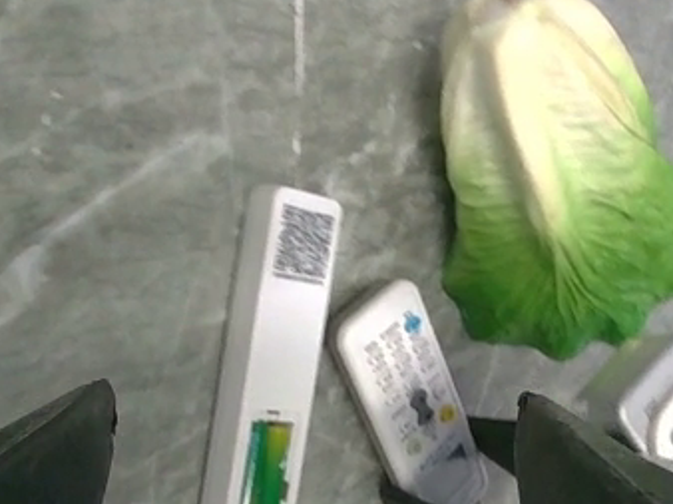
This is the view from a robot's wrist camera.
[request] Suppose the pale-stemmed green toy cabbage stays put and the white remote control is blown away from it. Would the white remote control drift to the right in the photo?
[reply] No
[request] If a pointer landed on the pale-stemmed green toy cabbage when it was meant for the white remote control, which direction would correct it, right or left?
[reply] Left
